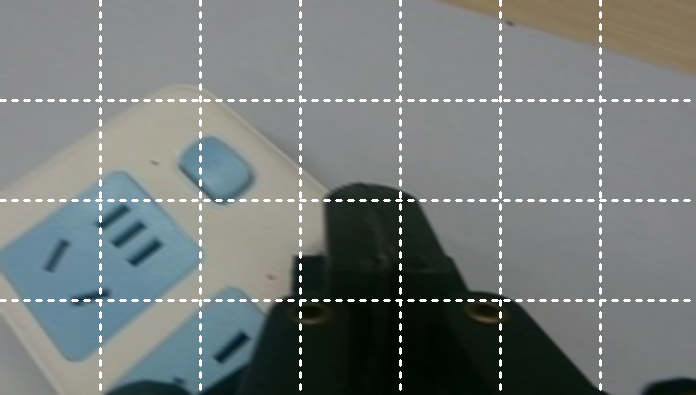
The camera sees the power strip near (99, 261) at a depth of 11 cm.
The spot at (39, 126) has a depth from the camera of 17 cm.
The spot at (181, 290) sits 11 cm from the camera.
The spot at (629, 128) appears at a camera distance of 18 cm.
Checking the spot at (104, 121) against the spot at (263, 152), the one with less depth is the spot at (263, 152).
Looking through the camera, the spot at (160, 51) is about 19 cm away.
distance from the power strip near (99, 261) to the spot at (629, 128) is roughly 17 cm
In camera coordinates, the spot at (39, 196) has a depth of 12 cm.
